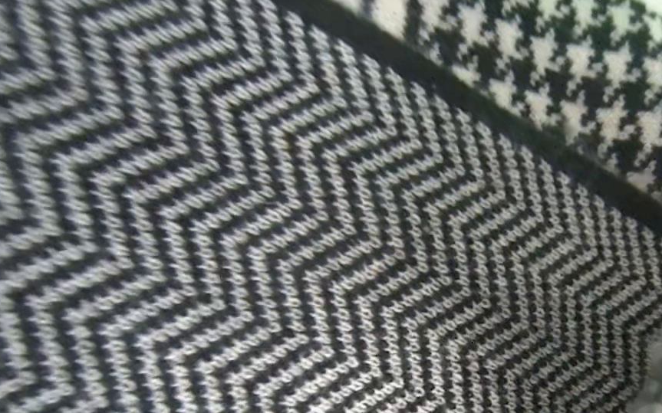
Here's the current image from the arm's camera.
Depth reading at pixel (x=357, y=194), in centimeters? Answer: 21.9 cm
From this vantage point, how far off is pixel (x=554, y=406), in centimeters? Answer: 21.6 cm
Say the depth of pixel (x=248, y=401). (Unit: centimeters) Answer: 19.8 cm
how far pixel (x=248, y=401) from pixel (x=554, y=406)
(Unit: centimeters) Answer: 13.6 cm
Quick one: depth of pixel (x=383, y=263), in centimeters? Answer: 21.5 cm
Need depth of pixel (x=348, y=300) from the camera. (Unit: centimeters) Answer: 21.0 cm
